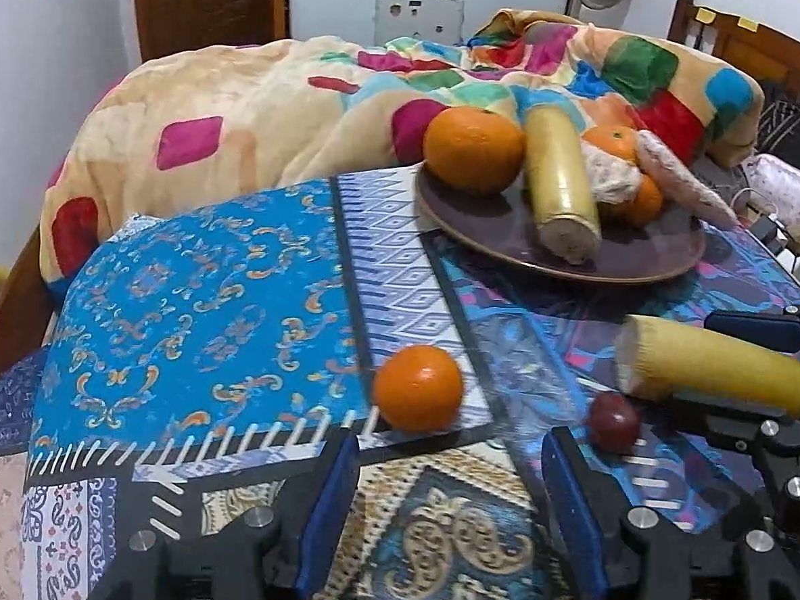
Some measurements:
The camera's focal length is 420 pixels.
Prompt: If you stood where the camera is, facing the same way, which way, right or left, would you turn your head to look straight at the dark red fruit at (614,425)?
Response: Right

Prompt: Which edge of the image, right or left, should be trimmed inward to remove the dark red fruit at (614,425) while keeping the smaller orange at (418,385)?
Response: Right

